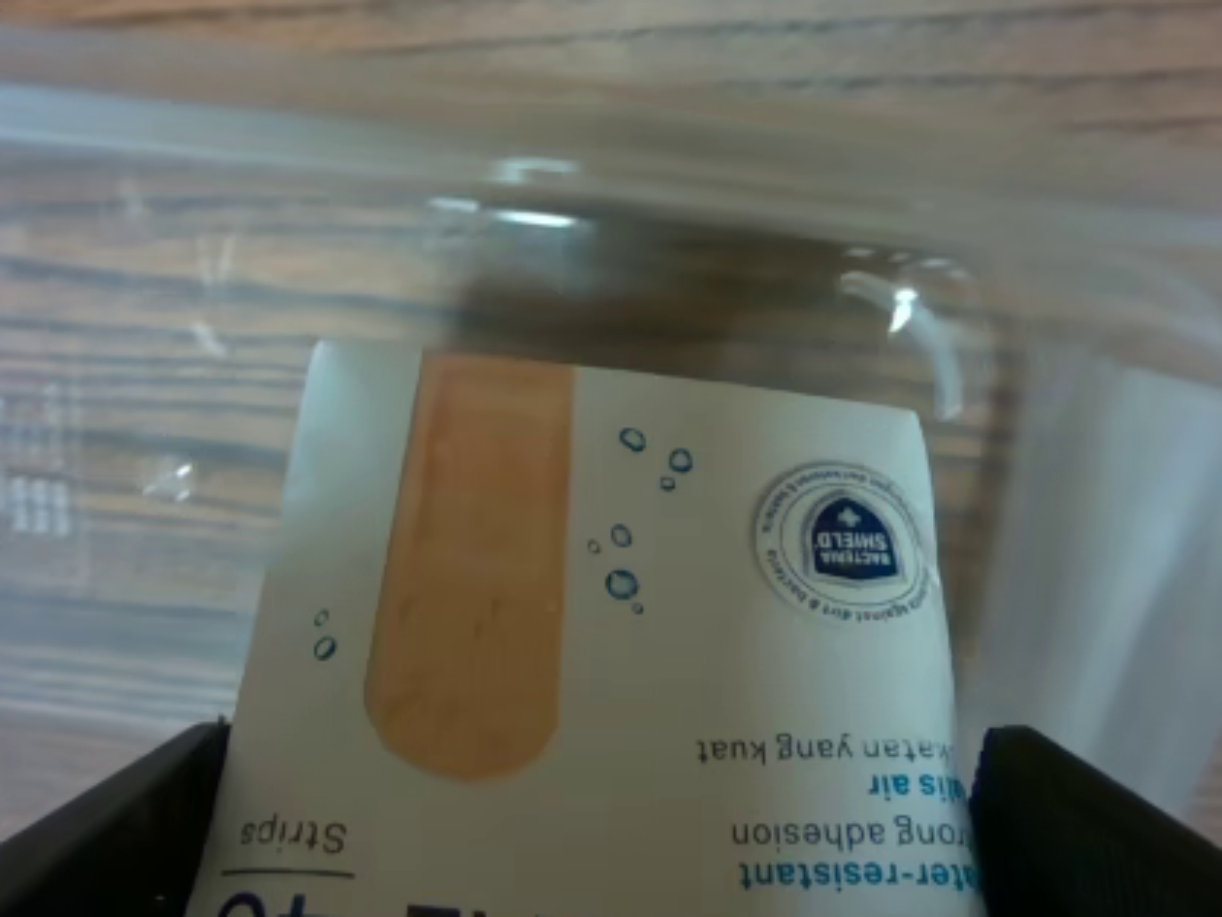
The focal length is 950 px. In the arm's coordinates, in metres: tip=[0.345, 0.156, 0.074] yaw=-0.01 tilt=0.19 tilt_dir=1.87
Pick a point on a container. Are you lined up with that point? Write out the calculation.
Container: at (36, 234)
Spot straight below the gripper: (597, 779)
Offset right in the image ≈ -0.109 m
Offset up in the image ≈ 0.050 m
Image right, in the arm's axes = (cos(yaw), sin(yaw)) = (cos(-0.01), sin(-0.01)) = (1.000, -0.010)
Image up, in the arm's axes = (-sin(yaw), cos(yaw)) = (0.010, 1.000)
Move = offset right × image right + offset up × image up = -0.109 × (1.000, -0.010) + 0.050 × (0.010, 1.000) = (-0.108, 0.051) m
Goal = tip + move = (0.345, 0.156) + (-0.108, 0.051) = (0.237, 0.207) m
Length of the move = √((-0.108)² + 0.051²) = 0.119 m
Lined up (within 0.02 m)? 0.119 ≥ 0.02, so no
